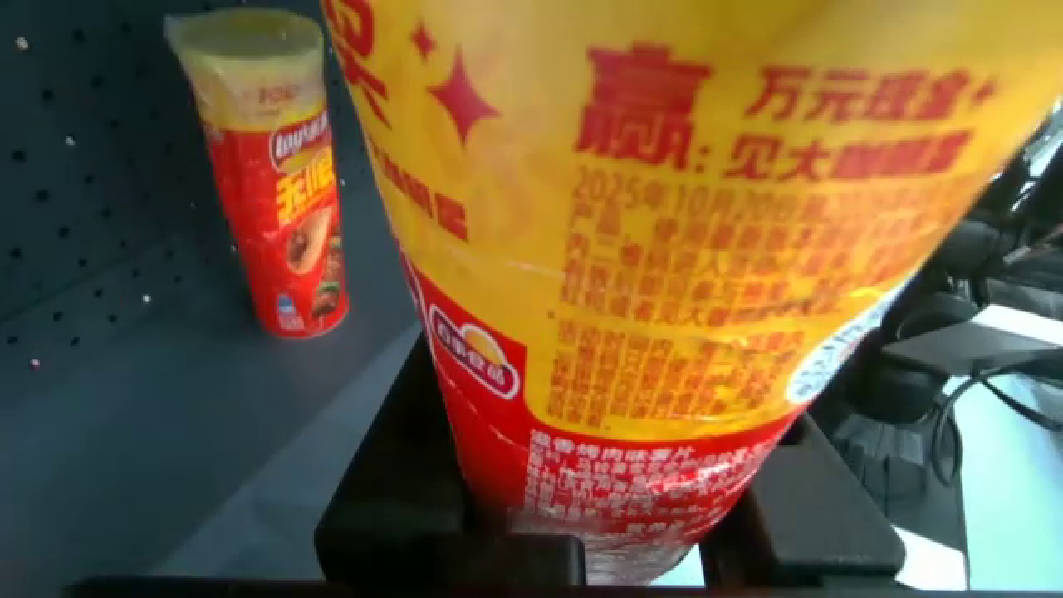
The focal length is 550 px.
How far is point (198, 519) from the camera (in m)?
0.302
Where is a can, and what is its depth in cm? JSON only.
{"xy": [249, 50], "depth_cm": 27.3}
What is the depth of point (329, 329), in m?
0.415
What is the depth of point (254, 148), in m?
0.297
